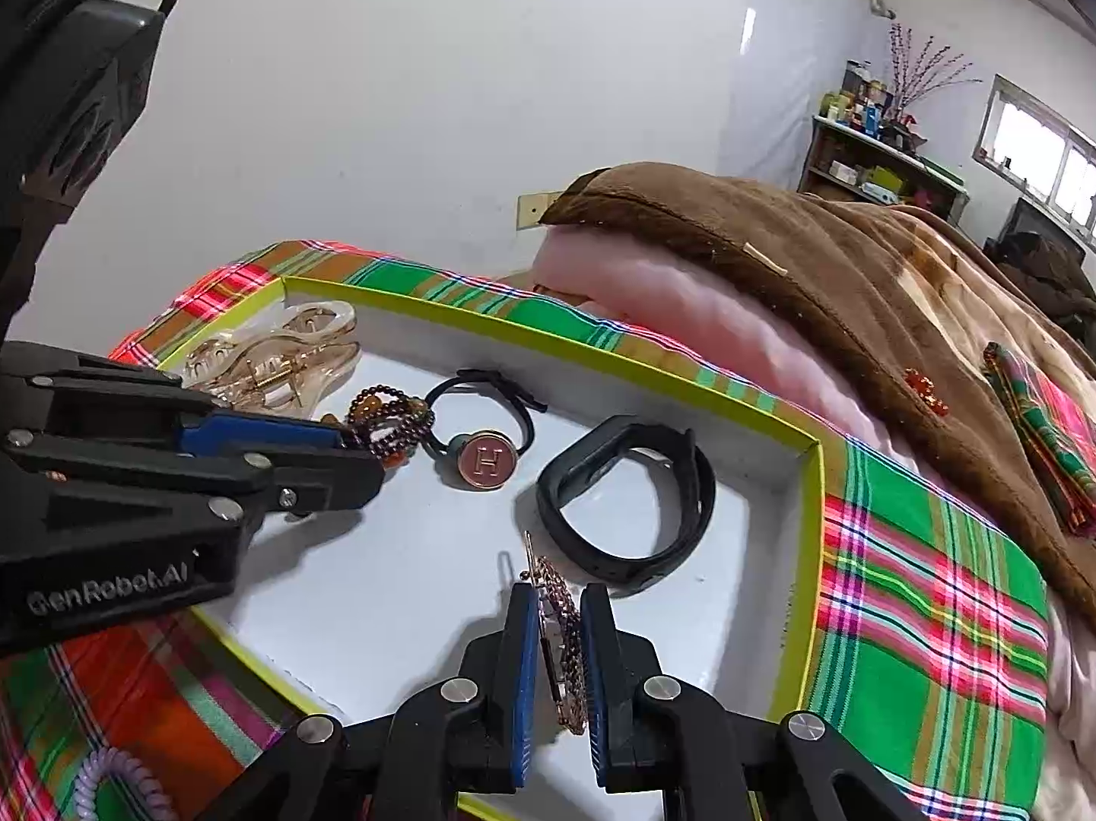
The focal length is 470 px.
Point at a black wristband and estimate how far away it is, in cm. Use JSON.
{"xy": [576, 470], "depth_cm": 15.6}
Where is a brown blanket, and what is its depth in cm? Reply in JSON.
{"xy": [830, 267], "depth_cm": 33.2}
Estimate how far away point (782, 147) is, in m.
1.366
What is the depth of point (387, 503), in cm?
16.1
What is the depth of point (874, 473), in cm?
19.1
